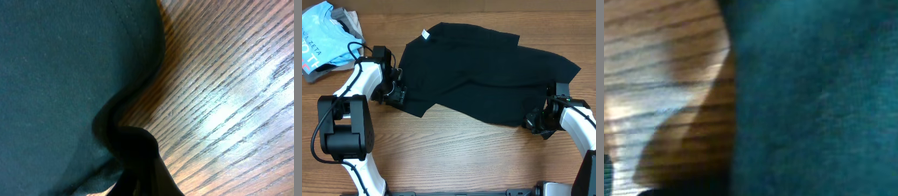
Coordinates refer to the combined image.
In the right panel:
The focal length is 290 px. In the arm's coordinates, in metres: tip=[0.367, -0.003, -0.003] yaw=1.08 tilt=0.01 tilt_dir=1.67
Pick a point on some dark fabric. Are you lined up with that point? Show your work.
Dark fabric: pixel (850, 67)
Going straight down, the gripper lands at: (709, 155)
Offset right in the picture ≈ 0.032 m
Offset up in the picture ≈ 0.043 m
Picture right, in the arm's axes = (cos(yaw), sin(yaw)) = (cos(1.08), sin(1.08)) = (0.471, 0.882)
Picture up, in the arm's axes = (-sin(yaw), cos(yaw)) = (-0.882, 0.471)
Move = offset right * picture right + offset up * picture up = 0.032 * (0.471, 0.882) + 0.043 * (-0.882, 0.471) = (-0.023, 0.048) m
Target = tip + move = (0.367, -0.003) + (-0.023, 0.048) = (0.344, 0.045) m
Length of the move = sqrt((-0.023)^2 + 0.048^2) = 0.053 m
Lined up (within 0.02 m)? 0.053 >= 0.02, so no
